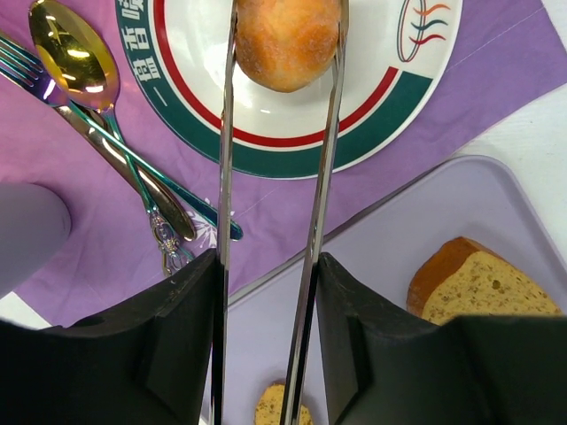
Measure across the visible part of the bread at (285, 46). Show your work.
Real size: about 4.9 cm
Endpoints: (236, 46), (336, 46)
Size in the image = 336 - 236 = 100 px
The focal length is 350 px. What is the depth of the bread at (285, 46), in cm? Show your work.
Distance from the camera = focal length * real size / size in the image = 350 * 4.9 / 100 = 17.2 cm
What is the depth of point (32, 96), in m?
0.233
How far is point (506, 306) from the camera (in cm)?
24.0
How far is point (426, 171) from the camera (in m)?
0.233
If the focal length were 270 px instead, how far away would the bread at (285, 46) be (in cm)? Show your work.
Distance from the camera = focal length * real size / size in the image = 270 * 4.9 / 100 = 13.2 cm
